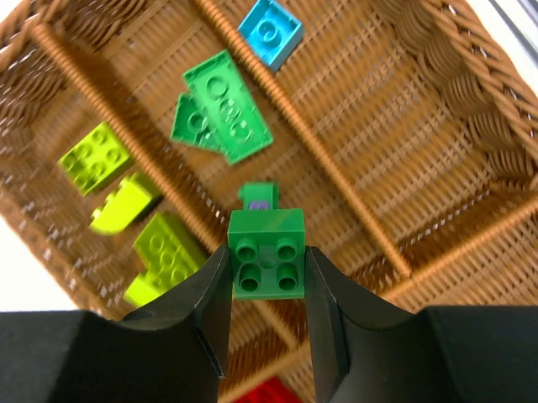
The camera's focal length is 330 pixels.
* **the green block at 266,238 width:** 2.9 cm
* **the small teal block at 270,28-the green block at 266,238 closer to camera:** The green block
